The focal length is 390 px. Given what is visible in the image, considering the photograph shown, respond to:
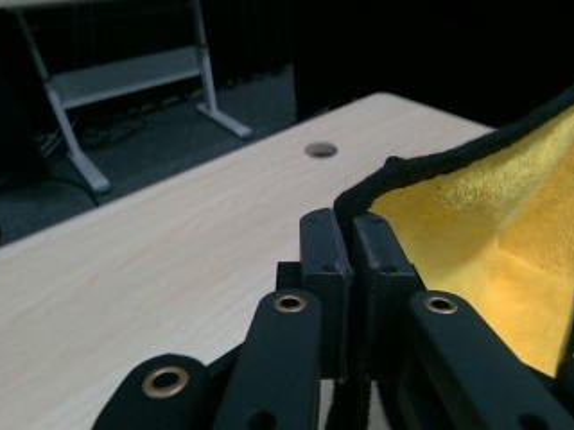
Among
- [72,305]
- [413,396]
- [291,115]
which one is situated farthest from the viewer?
[291,115]

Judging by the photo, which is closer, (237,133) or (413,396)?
(413,396)

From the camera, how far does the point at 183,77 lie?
96.63 inches

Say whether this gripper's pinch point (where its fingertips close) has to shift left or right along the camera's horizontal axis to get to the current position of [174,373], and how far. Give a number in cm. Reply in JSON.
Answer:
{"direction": "left", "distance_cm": 3.3}

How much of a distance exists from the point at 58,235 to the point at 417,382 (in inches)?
18.47

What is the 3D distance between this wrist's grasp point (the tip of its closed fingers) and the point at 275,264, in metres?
0.286

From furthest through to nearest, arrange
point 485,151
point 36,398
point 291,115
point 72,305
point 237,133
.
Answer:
point 291,115 > point 237,133 > point 72,305 > point 36,398 > point 485,151

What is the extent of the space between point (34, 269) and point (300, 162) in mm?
332

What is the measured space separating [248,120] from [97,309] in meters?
2.073

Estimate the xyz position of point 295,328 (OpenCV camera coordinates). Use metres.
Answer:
(0.001, 0.019, 0.065)

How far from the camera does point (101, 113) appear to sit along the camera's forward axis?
7.738 ft

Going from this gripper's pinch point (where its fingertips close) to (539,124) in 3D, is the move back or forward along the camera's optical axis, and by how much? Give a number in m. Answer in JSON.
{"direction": "forward", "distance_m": 0.057}

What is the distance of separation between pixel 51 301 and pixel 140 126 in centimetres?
214.0

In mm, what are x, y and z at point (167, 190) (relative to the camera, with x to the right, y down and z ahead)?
(-151, -31, 505)

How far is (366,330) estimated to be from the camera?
0.078 metres

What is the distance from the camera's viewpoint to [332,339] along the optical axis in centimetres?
8.1

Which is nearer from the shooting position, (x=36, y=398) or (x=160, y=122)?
(x=36, y=398)

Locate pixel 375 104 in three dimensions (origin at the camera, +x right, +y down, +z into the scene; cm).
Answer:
(15.8, -19.6, 68.2)

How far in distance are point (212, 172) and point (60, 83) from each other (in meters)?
1.811

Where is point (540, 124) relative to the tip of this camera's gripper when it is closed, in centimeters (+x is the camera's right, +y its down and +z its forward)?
(10.0, -4.9, 5.7)

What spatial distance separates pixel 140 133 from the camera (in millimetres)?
2257

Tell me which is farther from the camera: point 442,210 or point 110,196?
point 110,196

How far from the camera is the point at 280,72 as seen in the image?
2945mm

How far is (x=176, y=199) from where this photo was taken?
48.8cm

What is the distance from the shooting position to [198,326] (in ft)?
1.116

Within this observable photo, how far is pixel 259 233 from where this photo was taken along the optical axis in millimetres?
431
